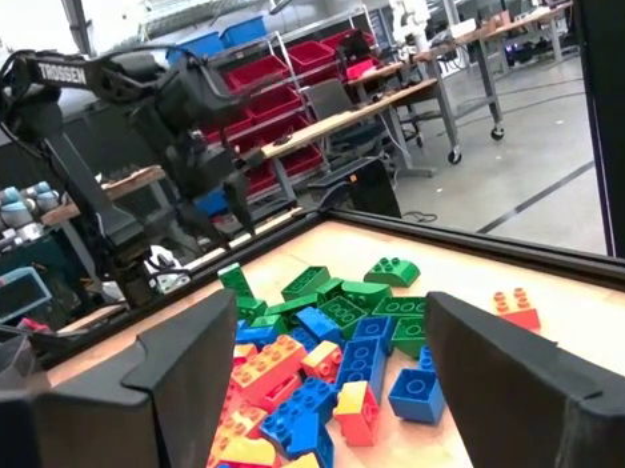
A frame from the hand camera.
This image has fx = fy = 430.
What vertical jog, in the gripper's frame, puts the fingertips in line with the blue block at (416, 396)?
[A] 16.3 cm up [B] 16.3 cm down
B

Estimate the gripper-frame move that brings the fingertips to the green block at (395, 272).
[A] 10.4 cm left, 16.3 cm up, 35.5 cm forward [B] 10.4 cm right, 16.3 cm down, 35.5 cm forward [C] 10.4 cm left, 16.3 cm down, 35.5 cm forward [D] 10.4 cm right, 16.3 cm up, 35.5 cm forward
B

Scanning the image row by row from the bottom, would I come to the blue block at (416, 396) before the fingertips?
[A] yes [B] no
A

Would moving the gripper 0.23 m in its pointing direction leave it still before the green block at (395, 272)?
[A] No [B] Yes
B

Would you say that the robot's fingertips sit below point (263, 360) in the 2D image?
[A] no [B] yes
A

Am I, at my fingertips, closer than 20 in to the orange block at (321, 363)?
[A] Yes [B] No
A

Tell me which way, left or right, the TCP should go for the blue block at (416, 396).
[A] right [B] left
A

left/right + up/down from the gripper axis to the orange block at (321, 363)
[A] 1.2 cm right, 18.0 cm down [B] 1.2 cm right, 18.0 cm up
A

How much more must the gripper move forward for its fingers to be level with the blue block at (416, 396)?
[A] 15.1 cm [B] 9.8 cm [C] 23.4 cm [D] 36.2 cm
A

